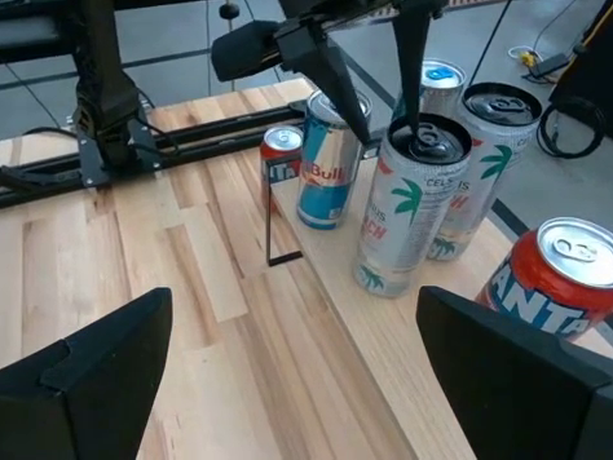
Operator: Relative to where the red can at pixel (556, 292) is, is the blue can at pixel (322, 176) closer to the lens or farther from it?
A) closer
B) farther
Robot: B
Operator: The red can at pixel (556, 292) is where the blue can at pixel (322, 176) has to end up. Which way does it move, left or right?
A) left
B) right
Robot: B
